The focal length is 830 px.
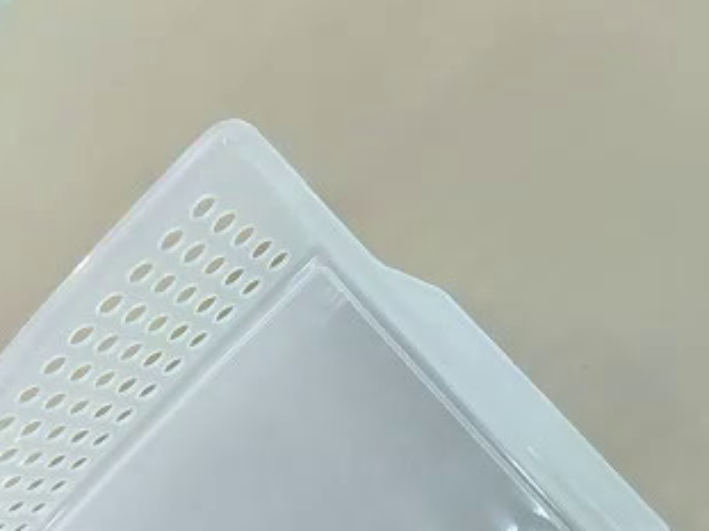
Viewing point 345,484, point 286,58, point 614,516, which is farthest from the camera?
point 286,58

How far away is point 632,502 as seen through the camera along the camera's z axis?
0.725ft

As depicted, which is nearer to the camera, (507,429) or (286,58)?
(507,429)

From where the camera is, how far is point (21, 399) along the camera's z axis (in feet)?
0.72

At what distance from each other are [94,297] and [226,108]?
0.328 ft

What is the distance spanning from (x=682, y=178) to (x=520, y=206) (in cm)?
5.1

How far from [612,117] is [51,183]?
20.3 centimetres

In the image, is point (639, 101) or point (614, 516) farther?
point (639, 101)

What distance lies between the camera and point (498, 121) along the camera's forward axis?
0.26 meters

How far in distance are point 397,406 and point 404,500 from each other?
0.03 m

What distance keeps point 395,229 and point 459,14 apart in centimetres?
7.8

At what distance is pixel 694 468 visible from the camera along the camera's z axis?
218 mm

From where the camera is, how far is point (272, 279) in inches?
10.18

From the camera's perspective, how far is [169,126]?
0.29 m

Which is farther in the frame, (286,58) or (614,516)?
(286,58)

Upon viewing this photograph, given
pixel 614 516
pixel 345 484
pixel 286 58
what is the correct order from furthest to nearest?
pixel 286 58
pixel 345 484
pixel 614 516

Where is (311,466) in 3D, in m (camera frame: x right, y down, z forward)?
(-0.014, 0.062, 0.251)

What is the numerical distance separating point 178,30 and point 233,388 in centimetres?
13.5

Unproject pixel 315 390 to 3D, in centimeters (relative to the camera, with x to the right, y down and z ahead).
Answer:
(-1.2, 3.9, 25.6)

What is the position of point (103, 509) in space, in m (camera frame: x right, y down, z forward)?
(-0.088, 0.082, 0.269)

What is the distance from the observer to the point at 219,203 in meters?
0.21

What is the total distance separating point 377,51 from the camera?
0.903 feet

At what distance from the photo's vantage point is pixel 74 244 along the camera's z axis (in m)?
0.29
